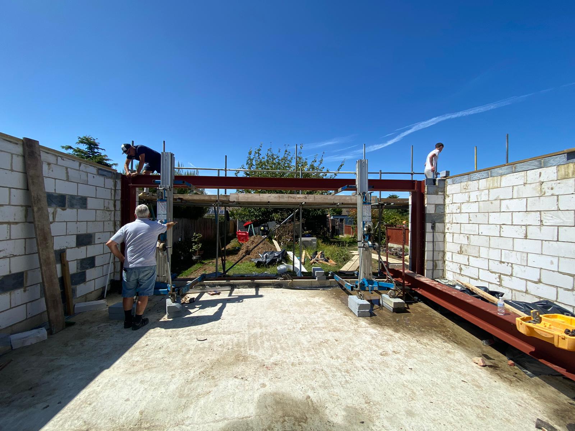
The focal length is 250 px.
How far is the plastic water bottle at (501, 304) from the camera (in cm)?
351.4
